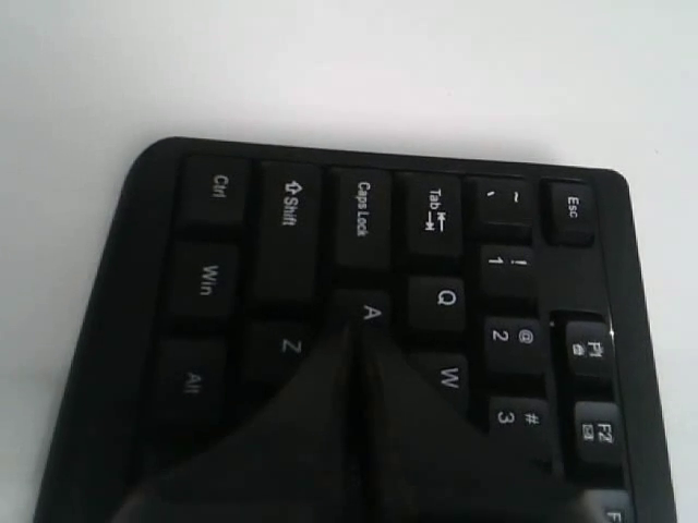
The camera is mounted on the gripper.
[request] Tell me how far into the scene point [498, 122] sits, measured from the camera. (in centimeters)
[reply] Around 18.0 centimeters
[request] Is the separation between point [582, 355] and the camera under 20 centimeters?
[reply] Yes
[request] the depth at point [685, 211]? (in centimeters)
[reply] Around 17.8 centimeters
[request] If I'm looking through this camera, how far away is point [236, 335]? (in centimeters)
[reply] Around 12.8 centimeters
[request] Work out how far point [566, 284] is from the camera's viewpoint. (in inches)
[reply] Around 5.6 inches
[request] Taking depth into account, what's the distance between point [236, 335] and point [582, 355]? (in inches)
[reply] Around 3.3 inches
